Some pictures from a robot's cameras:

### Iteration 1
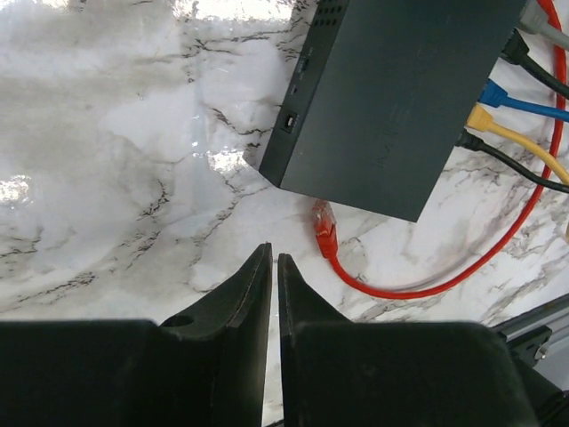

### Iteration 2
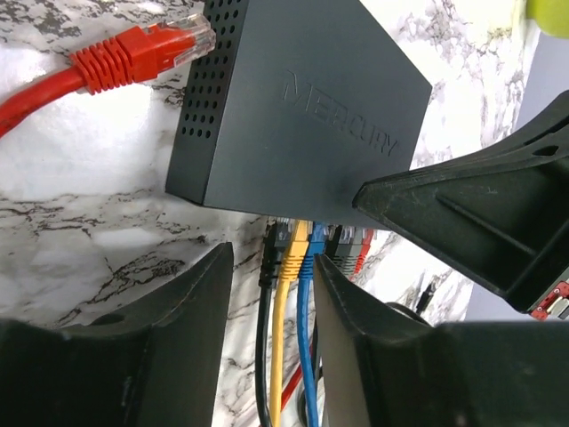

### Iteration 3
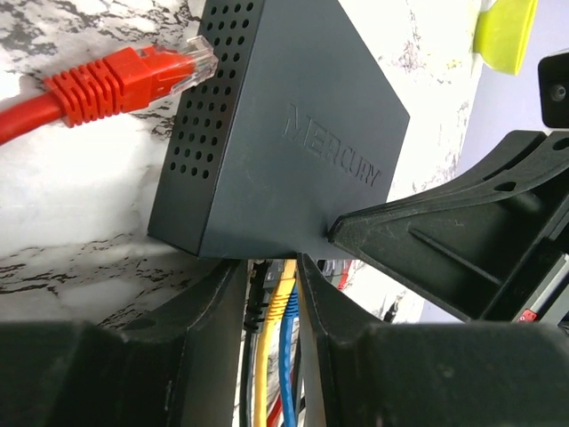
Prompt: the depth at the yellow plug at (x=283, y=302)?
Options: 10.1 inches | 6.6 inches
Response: 6.6 inches

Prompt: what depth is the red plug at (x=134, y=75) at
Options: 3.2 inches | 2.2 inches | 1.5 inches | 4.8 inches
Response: 3.2 inches

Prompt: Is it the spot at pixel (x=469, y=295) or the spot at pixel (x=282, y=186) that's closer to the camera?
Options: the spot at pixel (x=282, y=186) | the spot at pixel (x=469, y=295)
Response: the spot at pixel (x=282, y=186)

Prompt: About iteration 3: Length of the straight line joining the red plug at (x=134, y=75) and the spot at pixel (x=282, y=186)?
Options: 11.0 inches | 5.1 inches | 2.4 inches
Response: 2.4 inches

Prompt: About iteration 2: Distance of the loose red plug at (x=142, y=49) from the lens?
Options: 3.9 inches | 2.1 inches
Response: 3.9 inches

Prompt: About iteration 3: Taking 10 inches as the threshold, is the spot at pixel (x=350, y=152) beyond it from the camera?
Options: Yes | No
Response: No

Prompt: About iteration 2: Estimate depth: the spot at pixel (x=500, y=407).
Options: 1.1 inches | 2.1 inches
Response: 1.1 inches

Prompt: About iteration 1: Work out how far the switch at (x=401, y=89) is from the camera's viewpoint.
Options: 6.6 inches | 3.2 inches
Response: 6.6 inches

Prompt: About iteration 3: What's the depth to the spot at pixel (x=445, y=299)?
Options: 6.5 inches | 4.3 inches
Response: 6.5 inches

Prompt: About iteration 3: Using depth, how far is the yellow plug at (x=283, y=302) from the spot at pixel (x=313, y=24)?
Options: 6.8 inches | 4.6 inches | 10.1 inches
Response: 4.6 inches

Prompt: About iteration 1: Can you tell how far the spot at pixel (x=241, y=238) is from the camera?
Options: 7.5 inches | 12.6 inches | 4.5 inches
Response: 7.5 inches

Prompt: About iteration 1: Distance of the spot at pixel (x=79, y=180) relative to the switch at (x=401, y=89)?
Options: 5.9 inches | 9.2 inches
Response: 5.9 inches

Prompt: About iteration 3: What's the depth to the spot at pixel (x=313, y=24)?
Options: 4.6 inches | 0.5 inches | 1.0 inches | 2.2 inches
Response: 4.6 inches

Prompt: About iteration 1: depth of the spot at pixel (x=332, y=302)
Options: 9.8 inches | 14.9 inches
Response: 9.8 inches

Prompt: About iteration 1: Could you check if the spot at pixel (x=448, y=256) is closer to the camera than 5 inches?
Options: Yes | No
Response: No

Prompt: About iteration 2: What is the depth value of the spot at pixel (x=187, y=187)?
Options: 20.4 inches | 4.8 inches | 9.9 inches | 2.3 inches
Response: 4.8 inches

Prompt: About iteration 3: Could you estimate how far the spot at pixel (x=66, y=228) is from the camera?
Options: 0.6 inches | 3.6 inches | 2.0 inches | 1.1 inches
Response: 3.6 inches

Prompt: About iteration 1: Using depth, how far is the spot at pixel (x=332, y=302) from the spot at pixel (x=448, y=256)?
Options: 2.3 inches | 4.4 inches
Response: 4.4 inches

